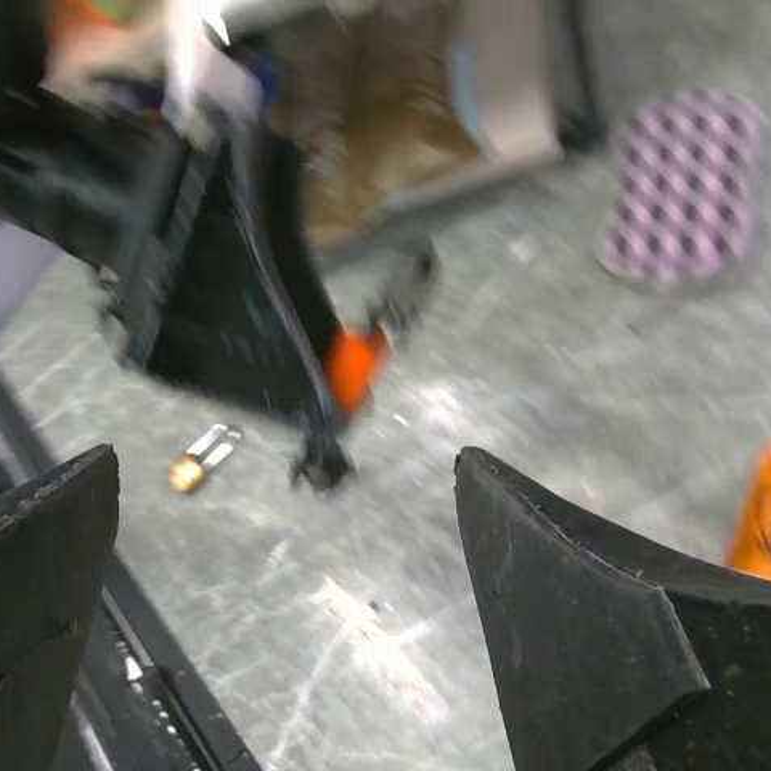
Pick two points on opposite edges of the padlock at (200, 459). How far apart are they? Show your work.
Actual span ≈ 7.3 cm
Opposite edges: (175, 486), (233, 426)
Span in pixels = √((233 − 175)² + (486 − 426)²) = 83 px
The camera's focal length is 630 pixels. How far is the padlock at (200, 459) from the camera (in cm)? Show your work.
Distance = focal length × actual span ÷ span in pixels = 630 × 7.3 ÷ 83 = 55.4 cm
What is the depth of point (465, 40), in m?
0.528
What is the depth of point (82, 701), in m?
0.532
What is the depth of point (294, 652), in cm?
46.2
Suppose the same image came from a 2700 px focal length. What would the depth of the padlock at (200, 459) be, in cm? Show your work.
Distance = focal length × actual span ÷ span in pixels = 2700 × 7.3 ÷ 83 = 237.5 cm
